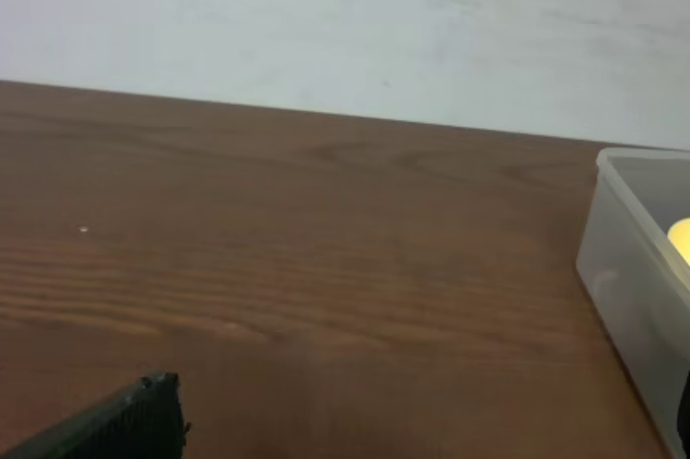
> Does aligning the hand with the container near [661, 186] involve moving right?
yes
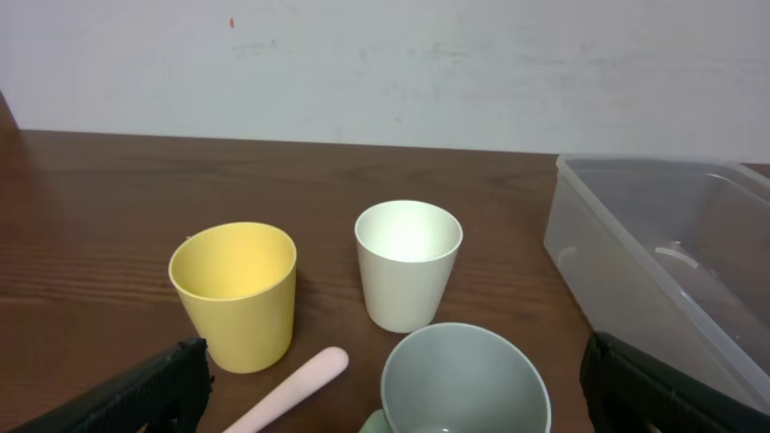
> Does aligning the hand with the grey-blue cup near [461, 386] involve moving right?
yes
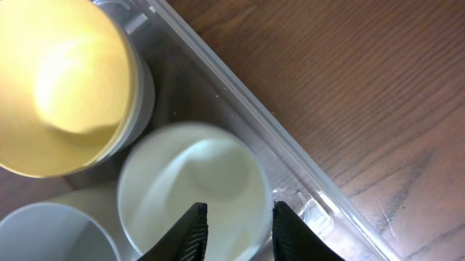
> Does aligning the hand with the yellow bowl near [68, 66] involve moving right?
no
